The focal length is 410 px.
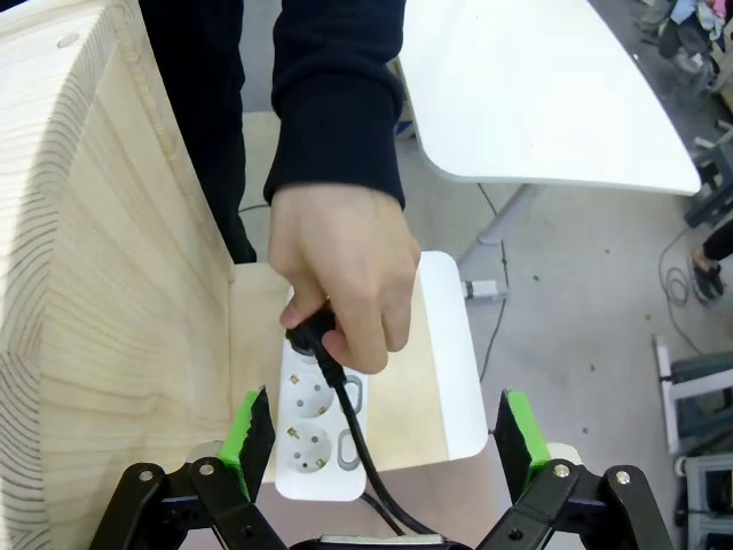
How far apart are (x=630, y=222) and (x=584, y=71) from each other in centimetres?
131.7

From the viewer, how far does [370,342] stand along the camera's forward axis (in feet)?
0.693

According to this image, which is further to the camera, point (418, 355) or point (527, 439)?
point (418, 355)

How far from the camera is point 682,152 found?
0.627 metres

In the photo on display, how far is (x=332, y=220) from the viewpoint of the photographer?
20.2 centimetres

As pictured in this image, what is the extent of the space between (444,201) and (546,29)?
34.51 inches

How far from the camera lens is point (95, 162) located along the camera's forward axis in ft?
0.357

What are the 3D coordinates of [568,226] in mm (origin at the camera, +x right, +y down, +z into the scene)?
(849, -250, 1600)

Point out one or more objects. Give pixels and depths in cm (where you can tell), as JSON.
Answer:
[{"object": "white power strip", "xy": [315, 440], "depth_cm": 29.5}, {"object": "black cable", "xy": [363, 457]}]

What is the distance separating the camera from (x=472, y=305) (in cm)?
141.6

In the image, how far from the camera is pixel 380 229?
21.0 cm

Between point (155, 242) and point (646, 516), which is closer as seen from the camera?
point (646, 516)

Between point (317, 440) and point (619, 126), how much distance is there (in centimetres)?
70.8

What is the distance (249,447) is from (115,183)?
10.1cm

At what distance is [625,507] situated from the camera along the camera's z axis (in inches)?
2.76

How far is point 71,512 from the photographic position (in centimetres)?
7.8

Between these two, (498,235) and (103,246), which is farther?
(498,235)

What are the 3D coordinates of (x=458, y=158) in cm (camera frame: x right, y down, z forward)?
(12.1, -16.7, 52.3)
